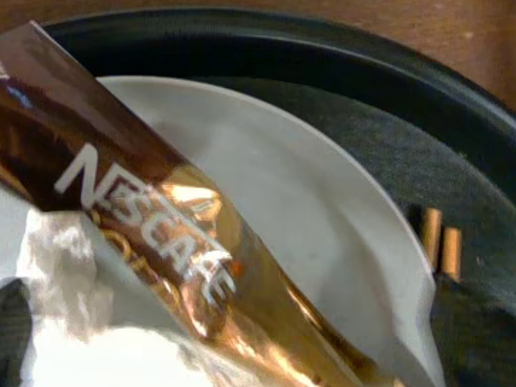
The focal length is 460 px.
Operator: How far must the end effector move forward until its tips are level with the round black tray at 458,158? [centimeters]
Robot: Ignoring sideways offset, the round black tray at 458,158 is ahead of the fingertips along the gripper's pointing direction by 8.3 cm.
Operator: Tell me if the round black tray at 458,158 is further right than the fingers.
Robot: yep
